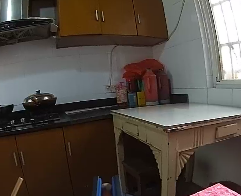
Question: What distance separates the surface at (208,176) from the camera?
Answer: It's roughly 145.1 centimetres from the lens.

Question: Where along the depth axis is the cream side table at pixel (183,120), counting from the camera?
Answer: 78.7 centimetres, roughly.

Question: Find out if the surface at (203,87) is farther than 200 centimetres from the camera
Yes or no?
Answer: no

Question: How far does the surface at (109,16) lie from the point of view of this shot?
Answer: Close to 165.4 centimetres.

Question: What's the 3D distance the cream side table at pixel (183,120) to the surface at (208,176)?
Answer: Around 102.9 centimetres, point to point.

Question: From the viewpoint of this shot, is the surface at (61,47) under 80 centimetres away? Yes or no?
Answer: no

